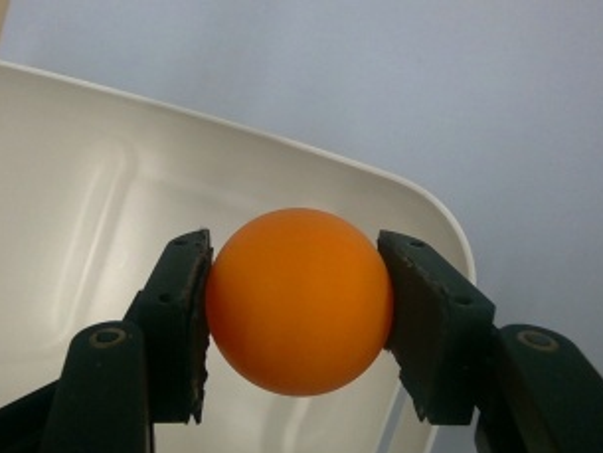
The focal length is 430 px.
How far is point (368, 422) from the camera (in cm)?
28.2
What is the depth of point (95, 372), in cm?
6.0
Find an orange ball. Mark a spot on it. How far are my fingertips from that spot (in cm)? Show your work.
Where the fingertips would meet: pixel (293, 265), depth ≈ 11.4 cm
Orange ball: pixel (299, 299), depth ≈ 7.9 cm
Ahead = object depth − fingertip depth = 7.9 − 11.4 = -3.5 cm
Right of the fingertips ≈ -0.2 cm
Down from the fingertips ≈ 0.4 cm
Distance = √(ahead² + right² + down²) = √((-3.5)² + (-0.2)² + 0.4²) = 3.5 cm
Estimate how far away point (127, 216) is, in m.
0.325
